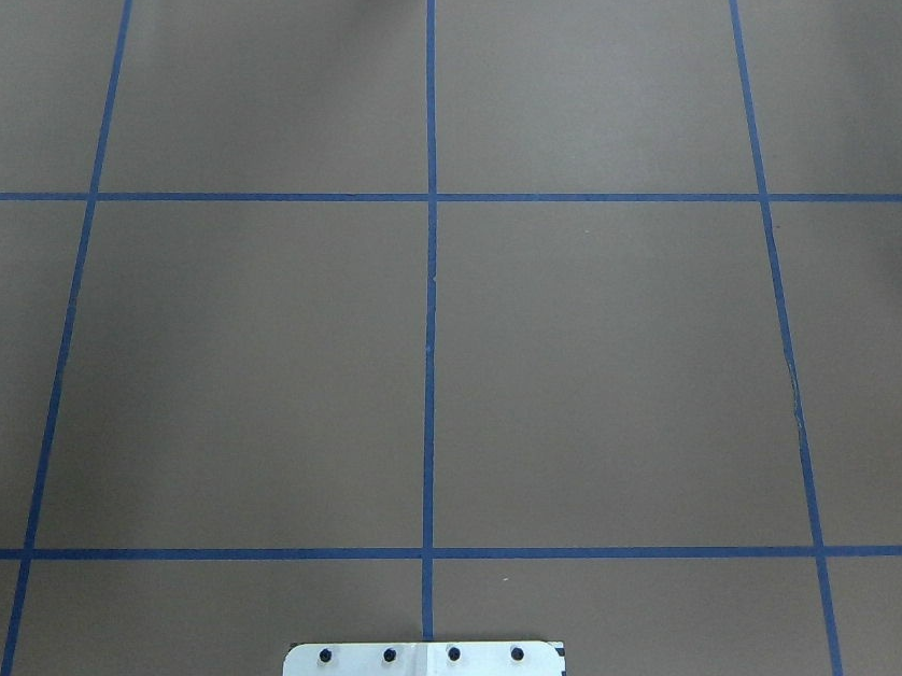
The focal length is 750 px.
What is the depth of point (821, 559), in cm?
76.3
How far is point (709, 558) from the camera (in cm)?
76.0
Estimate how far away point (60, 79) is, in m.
0.950
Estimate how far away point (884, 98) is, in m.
0.958
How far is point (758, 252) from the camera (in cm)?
88.3
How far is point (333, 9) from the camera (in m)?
0.998
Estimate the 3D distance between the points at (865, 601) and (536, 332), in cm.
42.1
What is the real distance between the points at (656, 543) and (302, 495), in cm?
36.4
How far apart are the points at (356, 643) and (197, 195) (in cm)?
52.9
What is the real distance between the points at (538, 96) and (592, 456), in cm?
45.2
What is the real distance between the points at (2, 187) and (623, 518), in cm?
80.6
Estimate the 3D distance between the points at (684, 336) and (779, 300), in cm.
12.0
